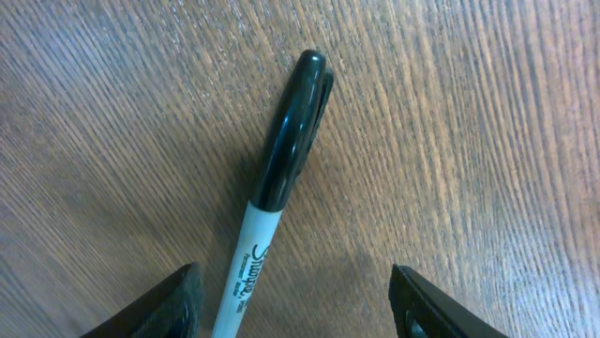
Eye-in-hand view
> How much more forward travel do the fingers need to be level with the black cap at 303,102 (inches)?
0.8
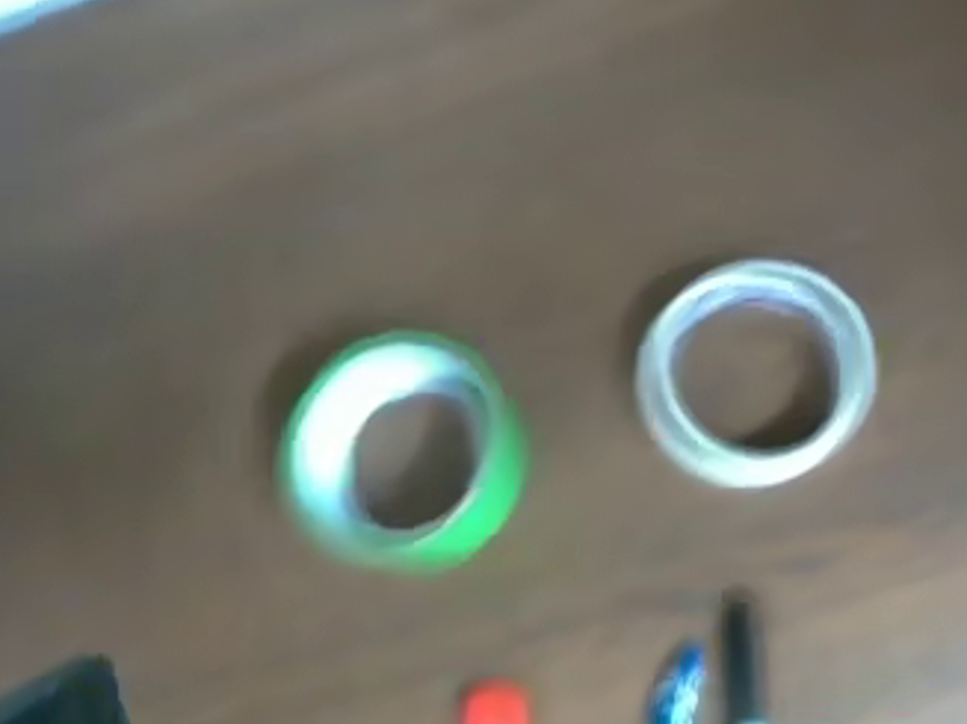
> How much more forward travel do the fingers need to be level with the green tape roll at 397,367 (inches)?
11.7
